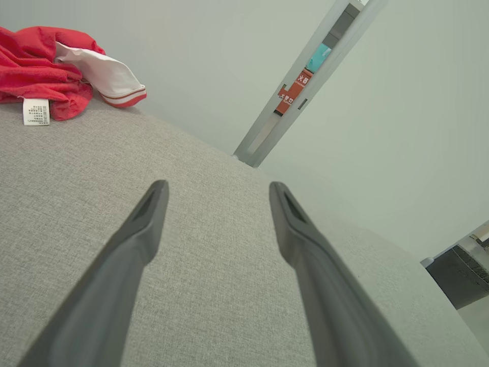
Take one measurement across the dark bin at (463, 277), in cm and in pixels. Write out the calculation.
Real span ≈ 23.8 cm
Edges: (444, 253), (479, 298)
Apparent span = √((479 - 444)² + (298 - 253)²) = 57 px
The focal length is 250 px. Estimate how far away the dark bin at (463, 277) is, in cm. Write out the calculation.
Distance from the camera = focal length × real span / apparent span = 250 × 23.8 / 57 = 104.4 cm
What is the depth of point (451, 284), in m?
1.049
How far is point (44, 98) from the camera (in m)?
0.281
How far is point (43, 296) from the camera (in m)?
0.170
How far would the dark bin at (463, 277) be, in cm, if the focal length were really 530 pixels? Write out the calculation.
Distance from the camera = focal length × real span / apparent span = 530 × 23.8 / 57 = 221.3 cm
